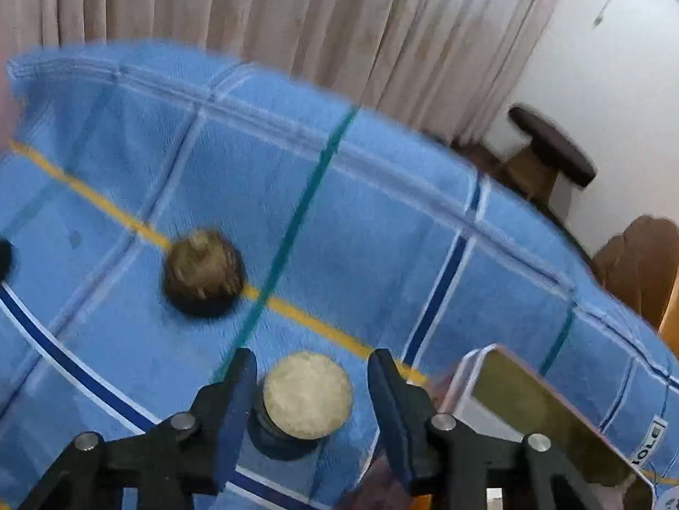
- the dark brown round fruit est. width (m): 0.04
- the metal tin z-depth (m): 0.12
- distance from the metal tin seen at (544, 419) to the dark brown round fruit seen at (204, 273) (m): 0.18
